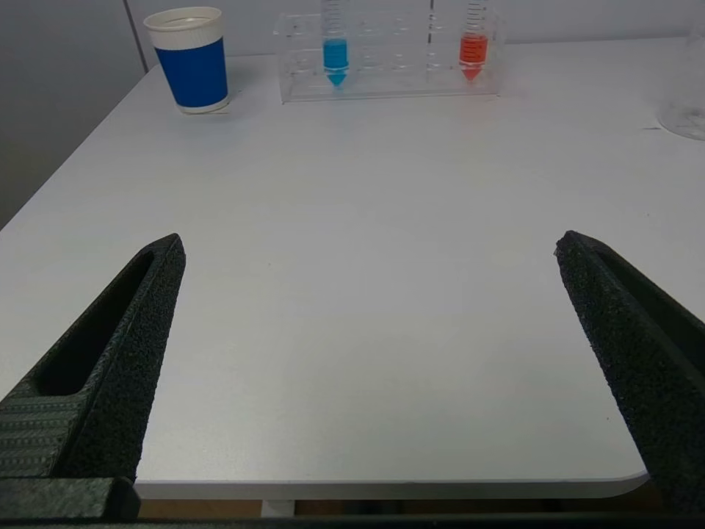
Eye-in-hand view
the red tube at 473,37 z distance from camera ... 49.1 centimeters
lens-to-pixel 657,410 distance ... 8.2 centimeters
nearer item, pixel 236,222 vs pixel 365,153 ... pixel 236,222
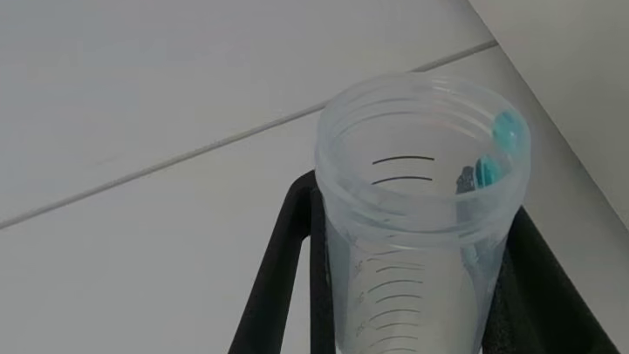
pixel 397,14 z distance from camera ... 44.1 centimeters
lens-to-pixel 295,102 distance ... 40.6 centimeters
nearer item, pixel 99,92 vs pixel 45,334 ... pixel 45,334
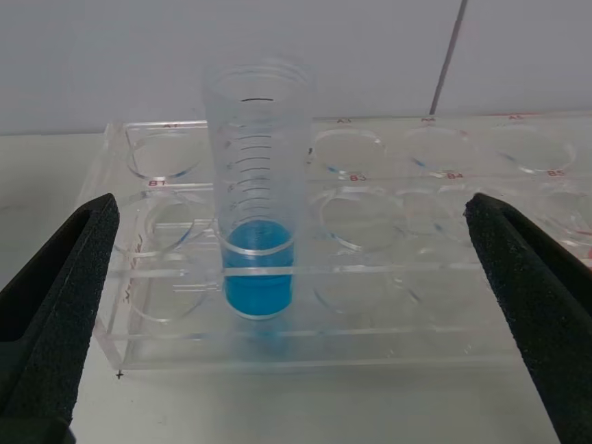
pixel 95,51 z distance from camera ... 26.3 centimeters
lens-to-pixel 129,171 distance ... 28.3 centimeters
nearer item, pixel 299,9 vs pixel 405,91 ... pixel 299,9
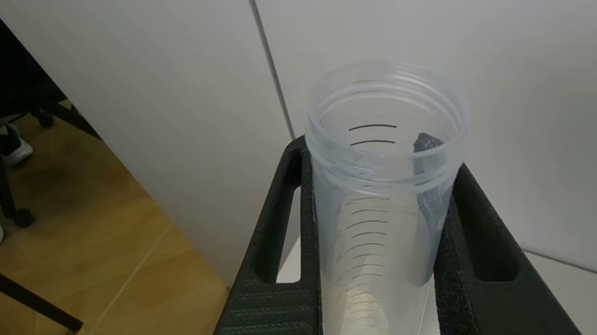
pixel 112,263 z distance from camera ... 143.0 centimeters
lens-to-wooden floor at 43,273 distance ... 147.0 centimeters
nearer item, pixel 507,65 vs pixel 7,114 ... pixel 507,65
